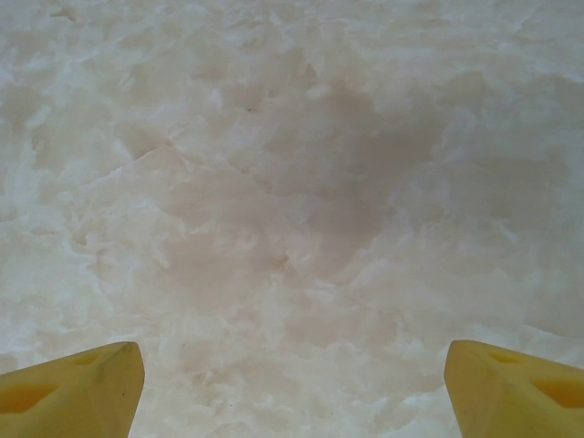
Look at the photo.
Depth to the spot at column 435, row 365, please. 21.3 centimetres, roughly.
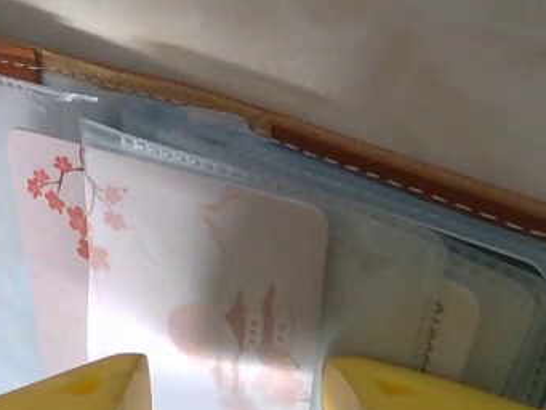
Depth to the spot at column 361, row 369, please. 8.5 centimetres, roughly.
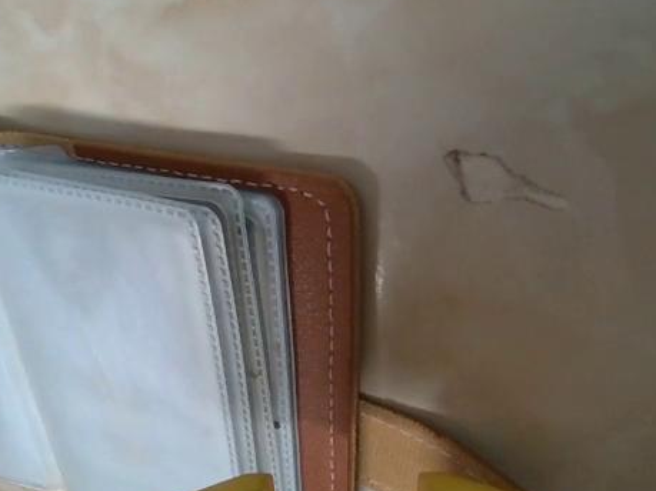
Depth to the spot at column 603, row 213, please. 7.1 centimetres, roughly.
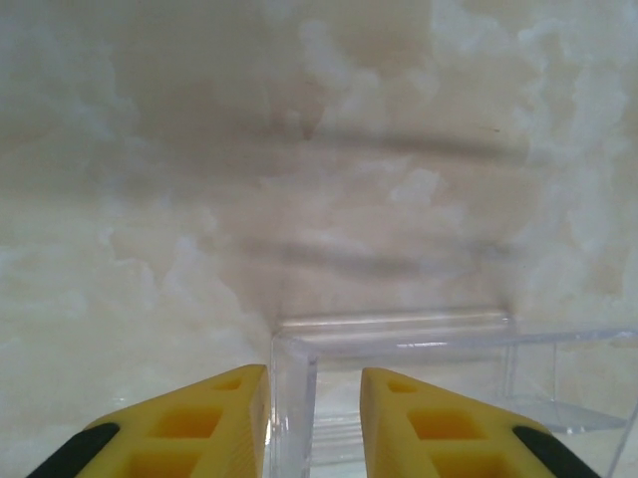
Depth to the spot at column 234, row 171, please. 14.1 centimetres, roughly.
